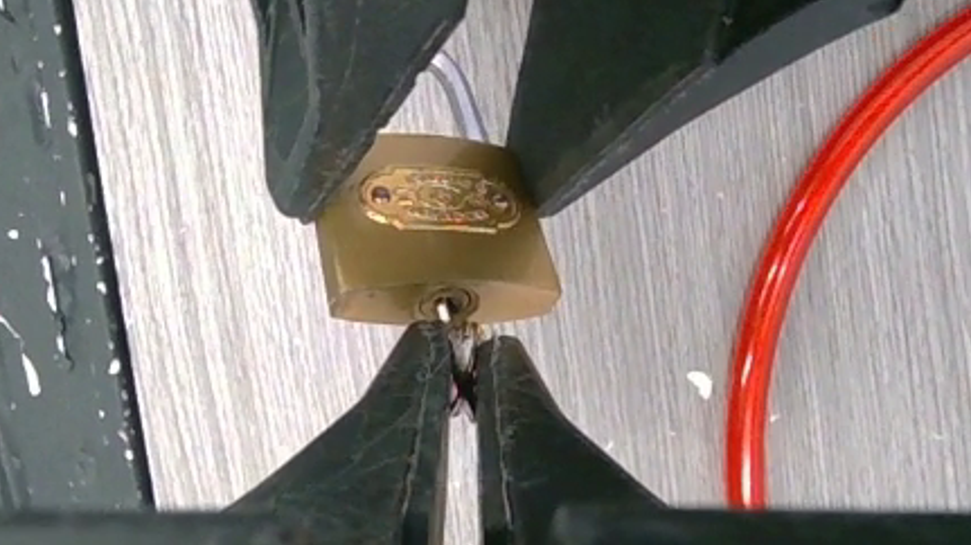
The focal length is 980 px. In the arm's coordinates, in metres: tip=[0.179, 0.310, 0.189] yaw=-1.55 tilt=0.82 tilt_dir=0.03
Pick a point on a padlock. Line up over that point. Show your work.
Padlock: at (433, 251)
Going straight down, the gripper lands at: (474, 250)
Gap right in the image ≈ -0.004 m
Gap up in the image ≈ 0.013 m
Image right, in the arm's axes = (cos(yaw), sin(yaw)) = (cos(-1.55), sin(-1.55)) = (0.021, -1.000)
Image up, in the arm's axes = (-sin(yaw), cos(yaw)) = (1.000, 0.021)
Move = gap right × image right + gap up × image up = -0.004 × (0.021, -1.000) + 0.013 × (1.000, 0.021) = (0.013, 0.004) m
Target = tip + move = (0.179, 0.310) + (0.013, 0.004) = (0.192, 0.314) m
Distance to move = √(0.013² + 0.004²) = 0.014 m
Lined up before the move (within 0.02 m)? 0.014 < 0.02, so yes
